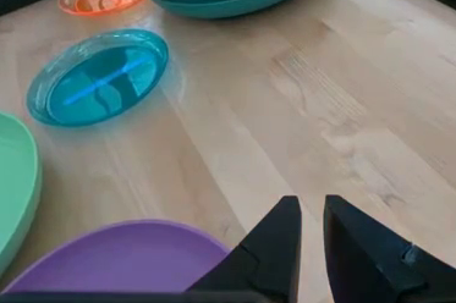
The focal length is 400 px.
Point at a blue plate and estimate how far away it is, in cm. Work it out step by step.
Position in the image: (102, 75)
Edges: (30, 109), (167, 47)
Apparent size = √((167 - 30)² + (109 - 47)²) = 150 px
Actual size ≈ 15.2 cm
Distance from the camera = focal length · actual size / apparent size = 400 · 15.2 / 150 = 40.5 cm
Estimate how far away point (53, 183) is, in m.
0.34
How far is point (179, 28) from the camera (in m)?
0.47
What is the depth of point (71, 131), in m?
0.38
